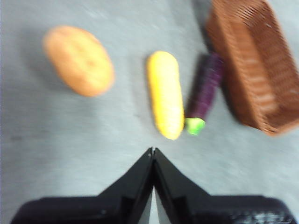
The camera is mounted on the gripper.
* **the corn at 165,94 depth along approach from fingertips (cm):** 17.4
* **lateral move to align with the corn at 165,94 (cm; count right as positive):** +1.8
